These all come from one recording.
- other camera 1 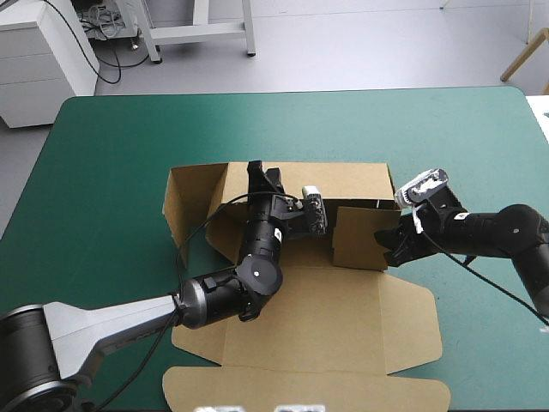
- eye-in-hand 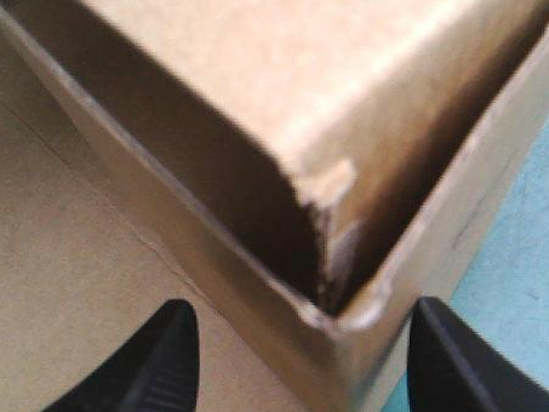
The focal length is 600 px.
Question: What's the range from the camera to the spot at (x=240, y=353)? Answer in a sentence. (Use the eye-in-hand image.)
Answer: The scene depth at the spot at (x=240, y=353) is 25.3 centimetres.

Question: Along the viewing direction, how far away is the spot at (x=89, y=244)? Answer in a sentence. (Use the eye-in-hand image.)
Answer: The depth of the spot at (x=89, y=244) is 27.9 centimetres.

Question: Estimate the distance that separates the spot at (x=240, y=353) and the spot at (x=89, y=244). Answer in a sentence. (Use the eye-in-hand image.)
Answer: Measured point to point, the spot at (x=240, y=353) and the spot at (x=89, y=244) are 8.7 centimetres apart.

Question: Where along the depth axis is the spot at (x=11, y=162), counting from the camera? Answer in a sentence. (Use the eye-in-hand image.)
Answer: The depth of the spot at (x=11, y=162) is 30.0 centimetres.

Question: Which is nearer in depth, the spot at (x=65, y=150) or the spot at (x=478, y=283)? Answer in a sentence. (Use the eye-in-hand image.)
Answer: Comparing how far the spot at (x=65, y=150) and the spot at (x=478, y=283) are from the camera, the nearer is the spot at (x=478, y=283).

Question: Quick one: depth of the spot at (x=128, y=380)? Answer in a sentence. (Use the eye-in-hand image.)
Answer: The spot at (x=128, y=380) is at a depth of 8.9 centimetres.

